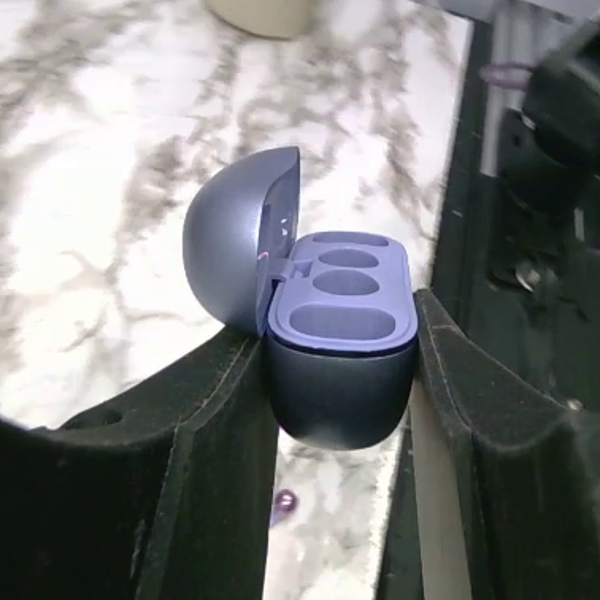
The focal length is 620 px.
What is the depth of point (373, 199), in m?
0.477
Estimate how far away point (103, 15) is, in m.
0.535
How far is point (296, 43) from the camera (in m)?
0.575
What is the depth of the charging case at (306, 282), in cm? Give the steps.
Physical span ≈ 5.4 cm
Endpoints: (228, 165), (398, 421)
Apparent span = sqrt((398 - 228)^2 + (421 - 165)^2) = 307 px
Distance from the camera = focal length * physical span / apparent span = 620 * 5.4 / 307 = 10.9 cm
